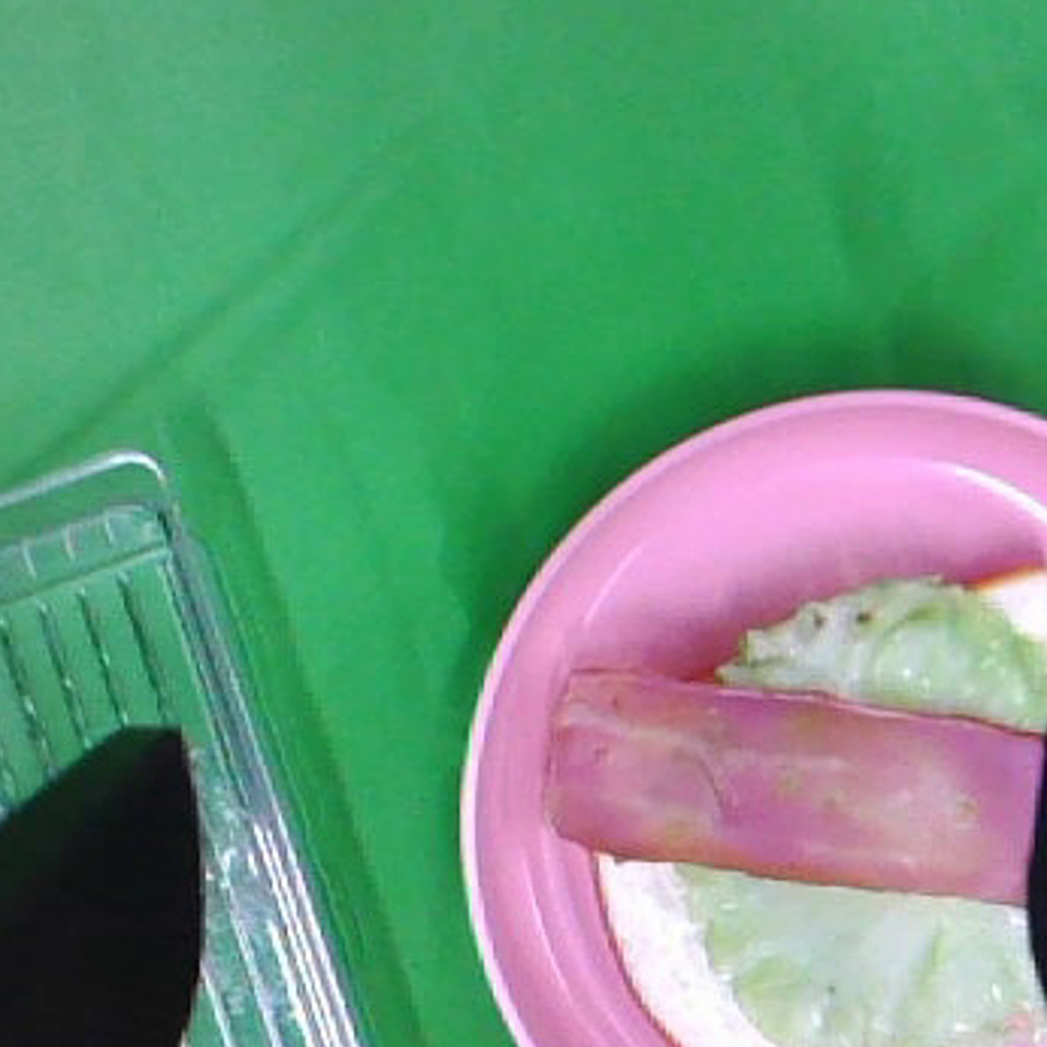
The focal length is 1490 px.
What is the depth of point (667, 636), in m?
0.389
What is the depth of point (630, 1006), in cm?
37.6
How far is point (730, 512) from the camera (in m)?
0.388
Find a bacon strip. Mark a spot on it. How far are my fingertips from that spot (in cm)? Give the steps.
Where the fingertips would meet: pixel (610, 825), depth ≈ 12.1 cm
Bacon strip: pixel (797, 782), depth ≈ 36.2 cm
Forward = object depth − fingertip depth = 36.2 − 12.1 = 24.1 cm
Right of the fingertips ≈ 4.5 cm
Down from the fingertips ≈ 5.3 cm
Total distance = √(forward² + right² + down²) = √(24.1² + 4.5² + 5.3²) = 25.1 cm
